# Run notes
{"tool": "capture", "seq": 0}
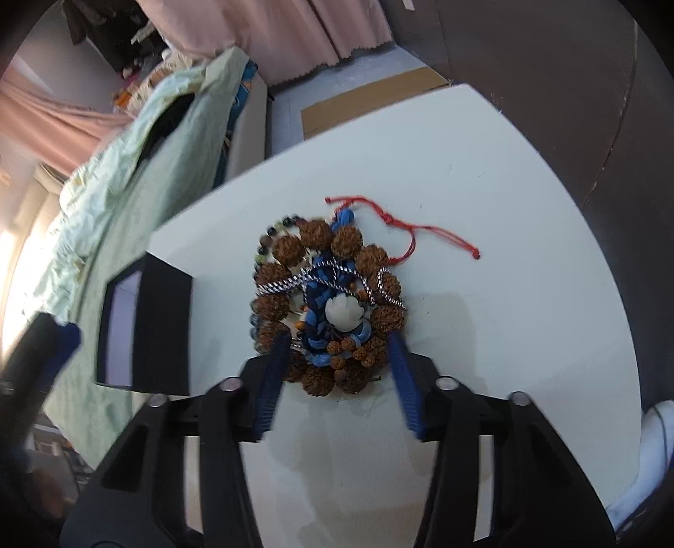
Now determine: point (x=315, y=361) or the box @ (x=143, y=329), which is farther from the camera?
the box @ (x=143, y=329)
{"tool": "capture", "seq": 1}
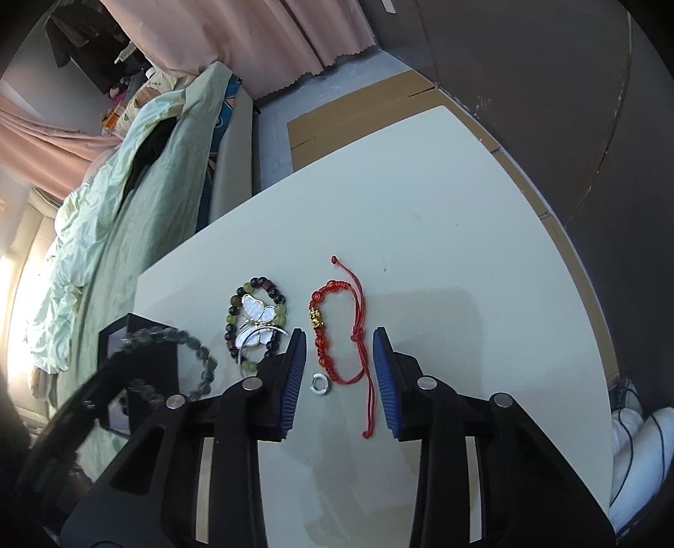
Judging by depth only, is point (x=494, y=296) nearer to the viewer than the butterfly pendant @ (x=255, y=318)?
yes
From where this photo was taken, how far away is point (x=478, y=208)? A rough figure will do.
around 15 centimeters
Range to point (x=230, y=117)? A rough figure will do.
around 85 centimeters
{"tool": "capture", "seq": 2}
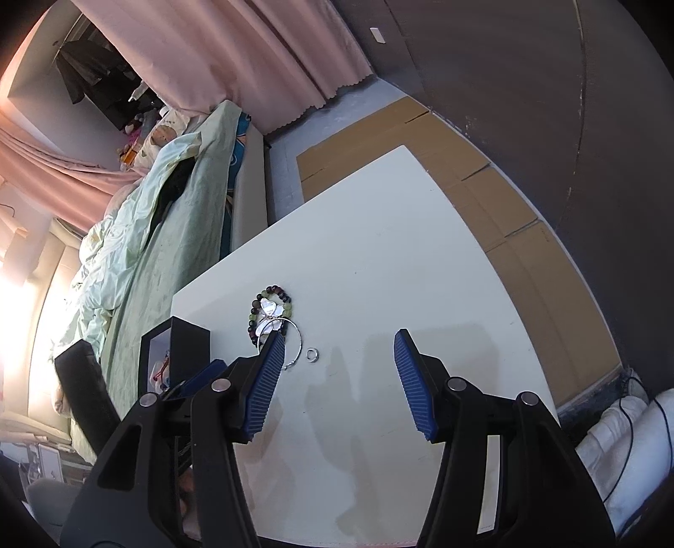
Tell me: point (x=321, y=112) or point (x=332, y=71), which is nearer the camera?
point (x=332, y=71)
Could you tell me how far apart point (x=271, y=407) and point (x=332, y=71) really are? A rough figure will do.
around 163 centimeters
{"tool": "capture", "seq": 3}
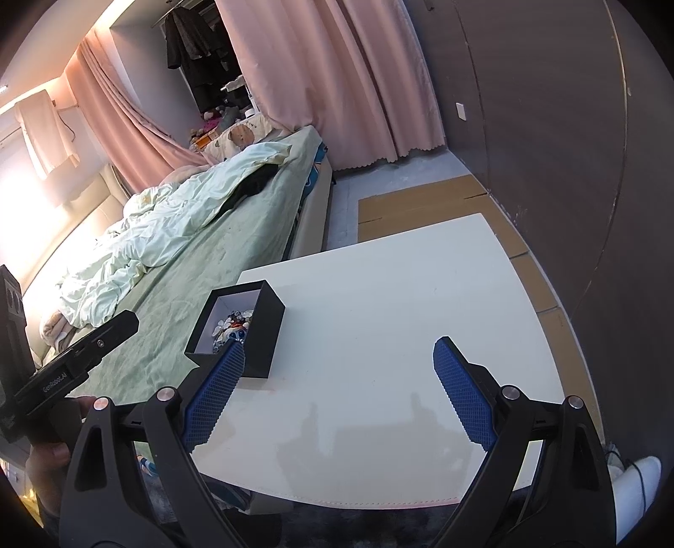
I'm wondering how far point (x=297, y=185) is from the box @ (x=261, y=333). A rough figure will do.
around 77 centimeters
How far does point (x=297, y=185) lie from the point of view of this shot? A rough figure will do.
around 96 centimeters
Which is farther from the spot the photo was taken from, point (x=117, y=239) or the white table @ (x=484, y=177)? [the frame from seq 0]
point (x=117, y=239)
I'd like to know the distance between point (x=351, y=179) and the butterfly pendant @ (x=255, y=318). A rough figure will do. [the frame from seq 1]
around 13 centimeters
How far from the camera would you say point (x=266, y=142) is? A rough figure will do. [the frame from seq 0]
around 105 centimeters
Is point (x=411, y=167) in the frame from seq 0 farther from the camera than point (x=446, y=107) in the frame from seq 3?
no
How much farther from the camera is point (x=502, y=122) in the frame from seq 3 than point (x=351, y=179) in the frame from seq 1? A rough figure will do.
50 centimeters
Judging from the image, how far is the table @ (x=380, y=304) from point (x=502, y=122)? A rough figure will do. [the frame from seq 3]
around 88 centimeters
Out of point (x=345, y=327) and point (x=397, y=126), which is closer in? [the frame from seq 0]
point (x=345, y=327)
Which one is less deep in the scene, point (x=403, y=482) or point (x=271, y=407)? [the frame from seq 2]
point (x=403, y=482)
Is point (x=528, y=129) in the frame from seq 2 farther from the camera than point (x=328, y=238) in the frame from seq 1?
yes
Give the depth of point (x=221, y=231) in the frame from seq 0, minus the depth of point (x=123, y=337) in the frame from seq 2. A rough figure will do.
-26 centimeters
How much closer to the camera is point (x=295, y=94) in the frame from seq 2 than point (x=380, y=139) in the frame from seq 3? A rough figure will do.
21 centimeters
